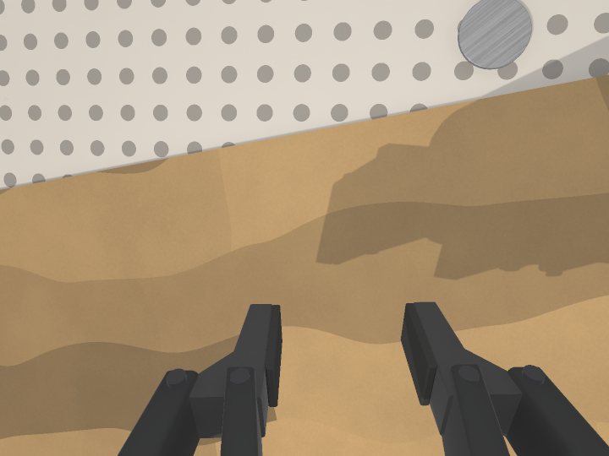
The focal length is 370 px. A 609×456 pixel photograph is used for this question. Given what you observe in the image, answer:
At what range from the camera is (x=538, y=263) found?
133 millimetres

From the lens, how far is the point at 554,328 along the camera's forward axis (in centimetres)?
13.5

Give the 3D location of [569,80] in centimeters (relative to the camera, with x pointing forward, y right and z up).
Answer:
(12.7, 9.0, 5.0)

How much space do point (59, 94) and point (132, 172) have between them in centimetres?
4.6

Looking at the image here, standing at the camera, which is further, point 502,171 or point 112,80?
point 112,80

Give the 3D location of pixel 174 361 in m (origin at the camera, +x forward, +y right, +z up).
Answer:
(0.161, -0.056, -0.057)

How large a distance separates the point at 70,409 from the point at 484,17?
0.233 metres

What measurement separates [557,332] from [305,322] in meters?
0.092

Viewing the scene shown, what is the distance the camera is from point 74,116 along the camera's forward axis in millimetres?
156

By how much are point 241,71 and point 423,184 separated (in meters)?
0.081

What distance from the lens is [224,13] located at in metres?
0.142

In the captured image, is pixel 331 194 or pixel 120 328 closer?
pixel 331 194

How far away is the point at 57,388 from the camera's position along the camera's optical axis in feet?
0.563

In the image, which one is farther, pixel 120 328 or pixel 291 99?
pixel 120 328

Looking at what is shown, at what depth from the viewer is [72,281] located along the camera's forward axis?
16.4cm

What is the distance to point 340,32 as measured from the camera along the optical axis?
136mm

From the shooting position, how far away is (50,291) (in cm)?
16.6
